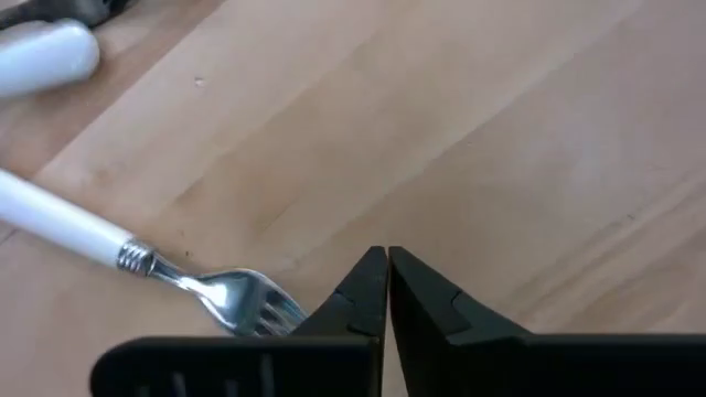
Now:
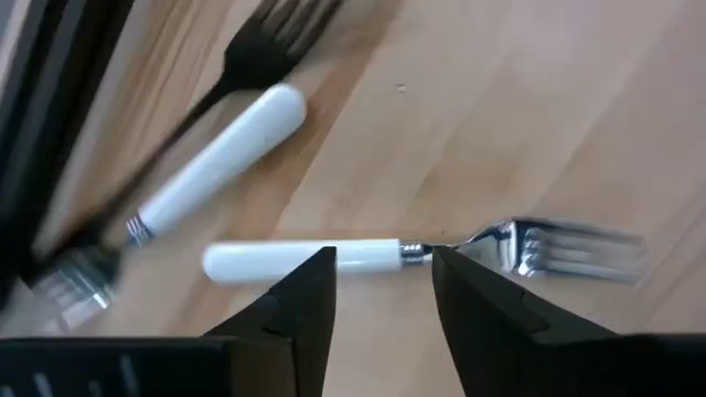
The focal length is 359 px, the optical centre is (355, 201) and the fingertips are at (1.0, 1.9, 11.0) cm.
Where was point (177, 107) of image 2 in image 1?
out of view
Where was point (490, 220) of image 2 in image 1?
[237, 262]
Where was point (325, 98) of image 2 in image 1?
[127, 62]
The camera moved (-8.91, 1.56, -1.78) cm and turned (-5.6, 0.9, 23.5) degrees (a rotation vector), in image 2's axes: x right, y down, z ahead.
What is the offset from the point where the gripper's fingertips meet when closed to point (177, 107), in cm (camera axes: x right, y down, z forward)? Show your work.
Same point in image 1: out of view, so can't triangulate
Depth by eye ≈ 14.7 cm
Right of the camera = (x - centre x) * depth / focal length = (177 - 355) * 14.7 / 359 = -7.3 cm
Down from the camera = (y - centre y) * depth / focal length = (107 - 201) * 14.7 / 359 = -3.8 cm
Offset = (right, down, depth) - fingertips = (-7.3, -3.8, 14.7) - (1.0, 1.9, 11.0) = (-8.3, -5.7, 3.7) cm
Is that point where the fingertips would close? no
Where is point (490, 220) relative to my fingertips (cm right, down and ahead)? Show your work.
Same point in image 1: (237, 262)
Lens distortion: small
Corrected for the turn = (237, 262) rotated by (5.6, -0.9, -23.5) degrees = (260, 270)
Disparity in x = 260 - 490 = -230 px
Pixels from centre = 260 - 355 = -95 px
Depth = (focal length * move right - pixels from centre * move ahead) / disparity = (359 * (-8.91) - (-95) * (-1.78)) / (-230) = (-3198.69 - 169.1) / (-230) = -3367.79 / (-230) = 14.6 cm
Right of the camera = (x - centre x) * depth / focal length = (490 - 355) * 14.6 / 359 = 5.5 cm
Down from the camera = (y - centre y) * depth / focal length = (220 - 201) * 14.6 / 359 = 0.8 cm
Offset = (right, down, depth) - fingertips = (5.5, 0.8, 14.6) - (1.0, 1.9, 11.0) = (4.5, -1.1, 3.6) cm
Is that point where the fingertips would close? no
